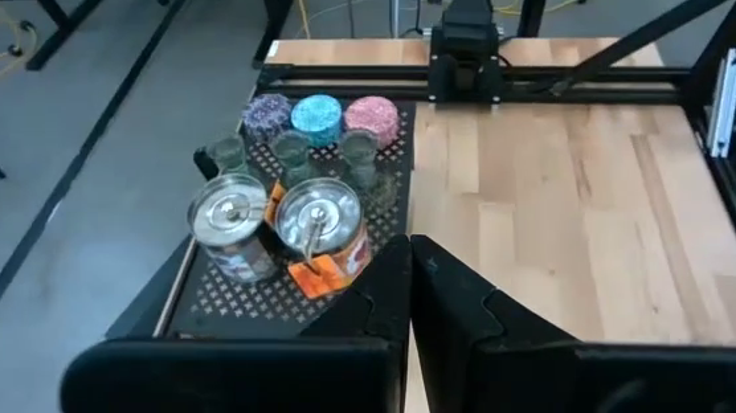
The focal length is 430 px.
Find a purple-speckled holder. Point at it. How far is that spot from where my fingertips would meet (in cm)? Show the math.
Where the fingertips would meet: pixel (406, 254), depth ~ 11.0 cm
Purple-speckled holder: pixel (266, 113), depth ~ 52.7 cm
Forward = object depth - fingertip depth = 52.7 - 11.0 = 41.7 cm
Right of the fingertips ~ -13.3 cm
Down from the fingertips ~ -10.0 cm
Straight-line distance = sqrt(forward**2 + right**2 + down**2) = sqrt(41.7**2 + (-13.3)**2 + (-10.0)**2) = 44.9 cm
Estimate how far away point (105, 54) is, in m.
2.42
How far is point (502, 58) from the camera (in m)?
0.77
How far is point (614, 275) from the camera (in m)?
0.54
